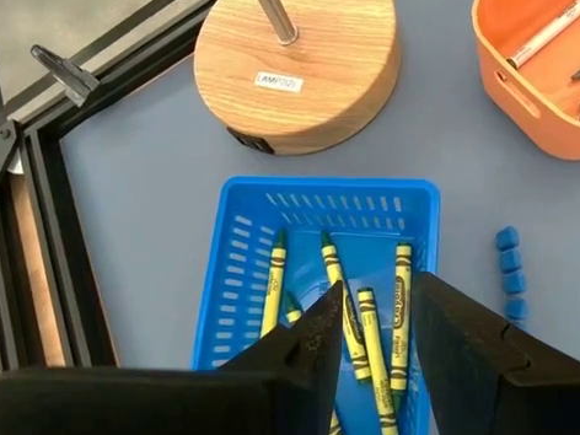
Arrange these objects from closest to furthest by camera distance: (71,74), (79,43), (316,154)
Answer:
(316,154)
(71,74)
(79,43)

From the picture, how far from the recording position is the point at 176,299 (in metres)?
0.279

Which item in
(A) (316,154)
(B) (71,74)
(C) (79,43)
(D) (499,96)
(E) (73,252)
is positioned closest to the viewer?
(D) (499,96)

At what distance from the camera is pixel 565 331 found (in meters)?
0.191

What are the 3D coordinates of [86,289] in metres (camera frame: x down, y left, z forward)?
(0.052, 0.144, 0.298)

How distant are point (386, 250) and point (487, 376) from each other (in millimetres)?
176

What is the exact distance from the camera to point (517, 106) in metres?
0.197

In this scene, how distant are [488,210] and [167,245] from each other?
21.4 centimetres

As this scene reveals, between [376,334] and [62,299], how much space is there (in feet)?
0.731

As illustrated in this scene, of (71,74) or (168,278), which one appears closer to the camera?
(168,278)

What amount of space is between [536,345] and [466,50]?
0.784 feet

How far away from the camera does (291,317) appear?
0.240m

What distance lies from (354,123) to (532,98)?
10.2cm

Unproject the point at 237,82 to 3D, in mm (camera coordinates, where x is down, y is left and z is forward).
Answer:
(-87, 33, 264)

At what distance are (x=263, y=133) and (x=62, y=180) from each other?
0.616ft

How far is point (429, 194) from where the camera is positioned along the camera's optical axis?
17.7 cm

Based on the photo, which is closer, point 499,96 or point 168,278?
point 499,96

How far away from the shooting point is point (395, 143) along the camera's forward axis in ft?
0.819

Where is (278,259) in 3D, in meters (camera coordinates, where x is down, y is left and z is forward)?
(0.026, 0.006, 0.248)

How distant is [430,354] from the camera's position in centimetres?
8.4

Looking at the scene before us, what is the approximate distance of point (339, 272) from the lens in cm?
23.8

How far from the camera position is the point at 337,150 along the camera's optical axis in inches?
10.35

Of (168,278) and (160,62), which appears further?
(160,62)
